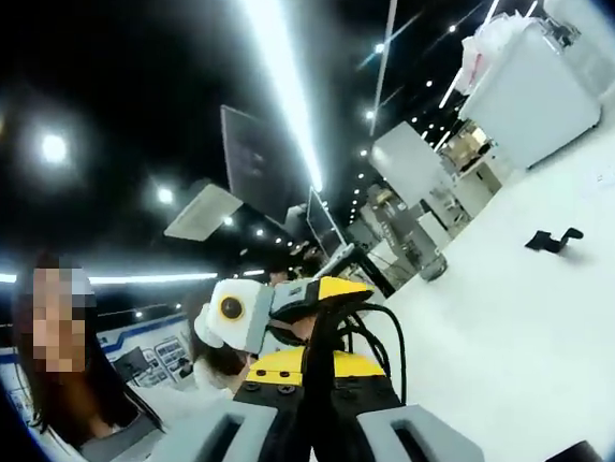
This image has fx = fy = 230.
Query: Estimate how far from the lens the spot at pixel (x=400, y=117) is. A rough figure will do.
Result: 4.6 m
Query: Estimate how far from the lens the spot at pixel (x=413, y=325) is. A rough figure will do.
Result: 0.3 m
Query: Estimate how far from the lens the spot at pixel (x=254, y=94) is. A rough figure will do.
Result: 2.3 m
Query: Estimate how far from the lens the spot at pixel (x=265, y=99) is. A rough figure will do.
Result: 2.5 m
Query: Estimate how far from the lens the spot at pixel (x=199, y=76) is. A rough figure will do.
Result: 1.8 m
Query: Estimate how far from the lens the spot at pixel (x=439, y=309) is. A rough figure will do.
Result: 0.3 m
